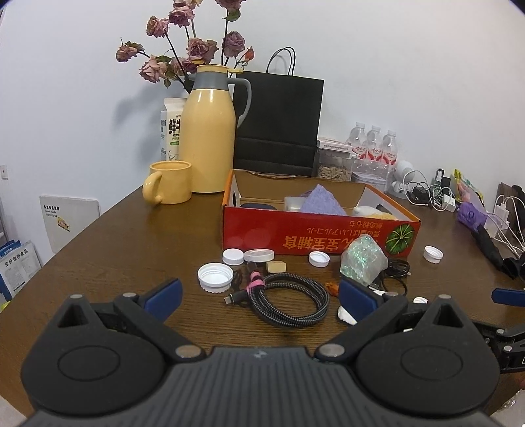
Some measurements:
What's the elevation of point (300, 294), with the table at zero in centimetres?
Approx. 0.0 cm
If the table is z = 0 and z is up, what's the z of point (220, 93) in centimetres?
Approx. 24.3 cm
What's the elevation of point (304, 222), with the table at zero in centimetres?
Approx. 5.8 cm
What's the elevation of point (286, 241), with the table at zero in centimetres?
Approx. 2.7 cm
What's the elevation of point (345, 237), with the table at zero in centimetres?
Approx. 3.9 cm
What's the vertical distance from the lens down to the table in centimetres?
Approx. 19.1 cm
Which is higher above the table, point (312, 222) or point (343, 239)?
Point (312, 222)
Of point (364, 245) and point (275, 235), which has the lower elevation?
Point (275, 235)
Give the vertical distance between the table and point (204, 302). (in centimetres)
Approx. 0.0 cm
